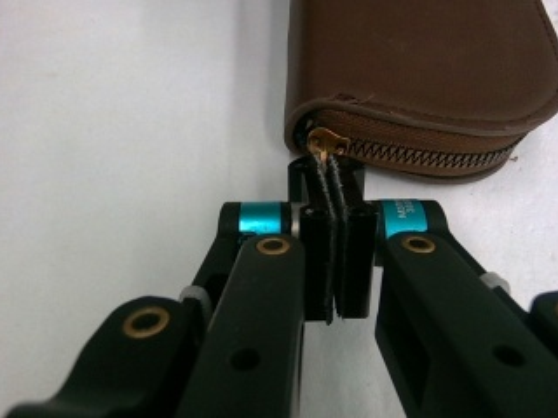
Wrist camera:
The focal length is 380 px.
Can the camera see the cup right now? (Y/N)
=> N
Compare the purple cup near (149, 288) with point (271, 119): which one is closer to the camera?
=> can't see any purple cup
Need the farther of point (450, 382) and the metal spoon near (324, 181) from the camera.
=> not in this picture
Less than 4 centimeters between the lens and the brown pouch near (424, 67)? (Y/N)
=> N
